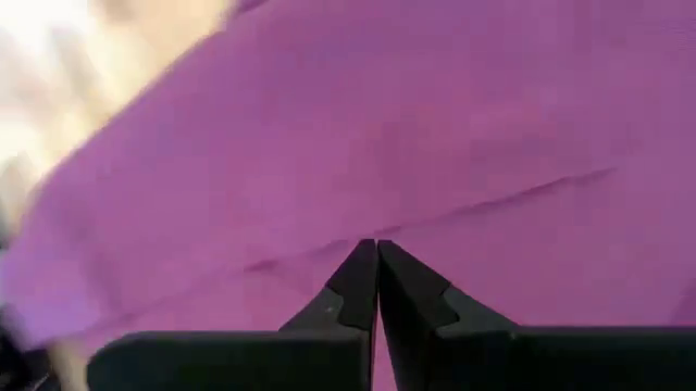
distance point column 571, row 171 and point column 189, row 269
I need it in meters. 0.179 meters
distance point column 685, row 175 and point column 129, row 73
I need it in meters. 0.261 meters
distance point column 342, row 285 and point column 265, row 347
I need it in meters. 0.040 meters
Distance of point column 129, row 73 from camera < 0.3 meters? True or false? true
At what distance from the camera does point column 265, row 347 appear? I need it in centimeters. 3.5 centimeters
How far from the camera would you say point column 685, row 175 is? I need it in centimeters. 11.4 centimeters
